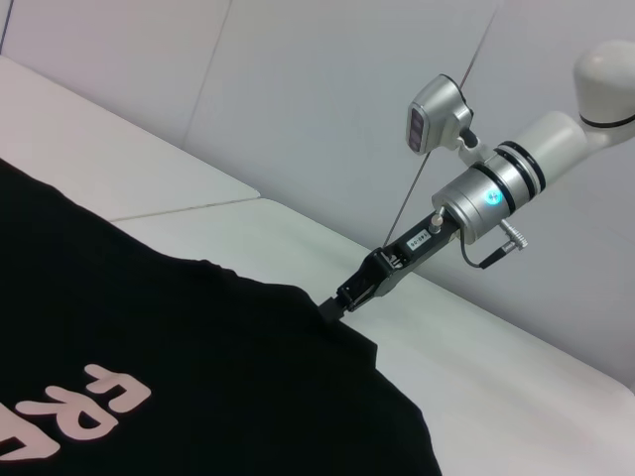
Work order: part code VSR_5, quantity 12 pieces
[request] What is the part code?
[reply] VSR_5
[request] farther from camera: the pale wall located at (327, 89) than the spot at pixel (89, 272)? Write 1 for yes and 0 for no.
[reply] 1
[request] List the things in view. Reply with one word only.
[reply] Robot, cloth, table, wall, lettering; one word: robot
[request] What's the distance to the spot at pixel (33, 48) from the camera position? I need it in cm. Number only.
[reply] 102.4
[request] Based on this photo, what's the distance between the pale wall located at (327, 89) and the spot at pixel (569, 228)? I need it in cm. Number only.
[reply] 37.9
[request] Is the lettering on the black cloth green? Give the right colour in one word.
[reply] Pink
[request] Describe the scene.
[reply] A white and silver robot arm with a black gripper reaches in from the right and holds the edge of a black cloth. The cloth has pale pink lettering and lies on a white surface. A pale, panelled wall stands behind it.
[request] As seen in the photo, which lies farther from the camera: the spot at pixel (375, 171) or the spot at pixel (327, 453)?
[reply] spot at pixel (375, 171)
